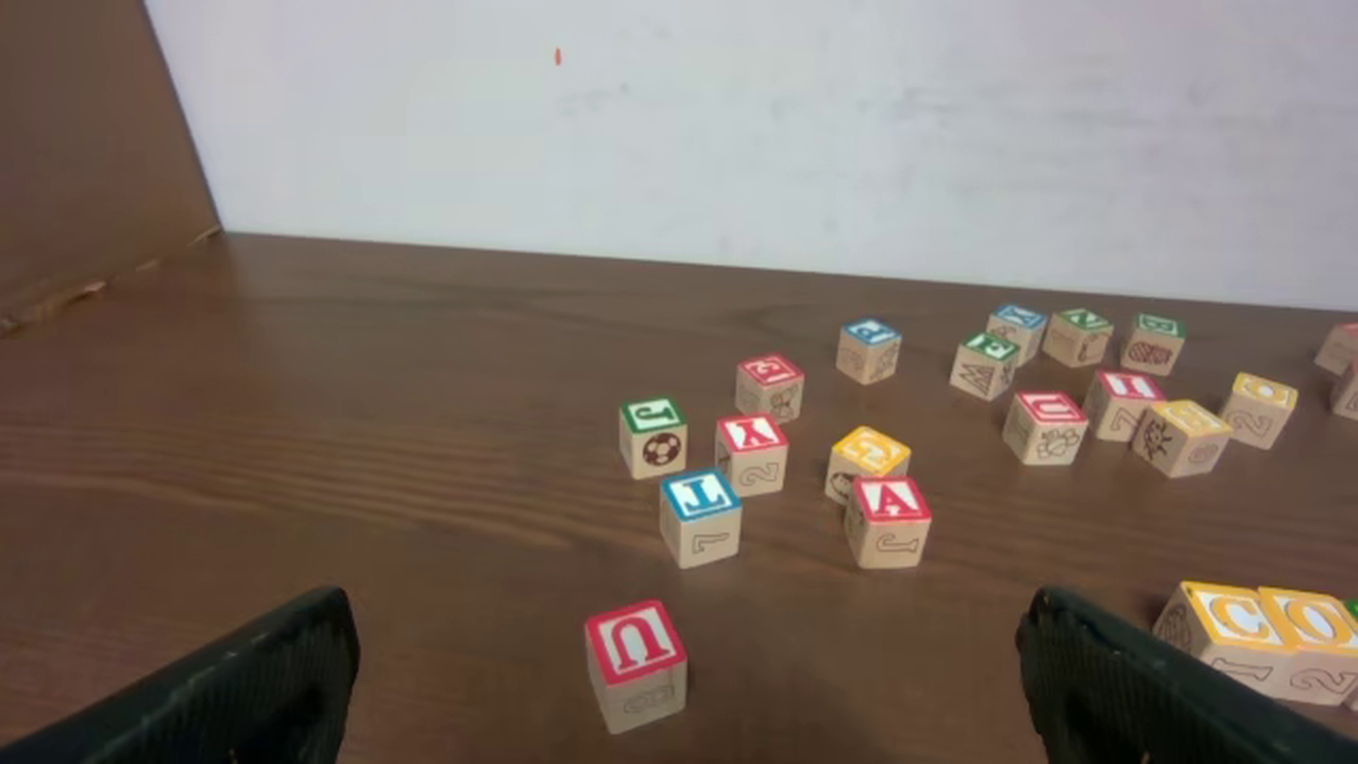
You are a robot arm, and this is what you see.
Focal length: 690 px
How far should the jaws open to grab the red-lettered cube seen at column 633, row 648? Roughly 3.3 centimeters.
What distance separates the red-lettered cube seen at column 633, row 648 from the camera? Roughly 24.5 centimeters.
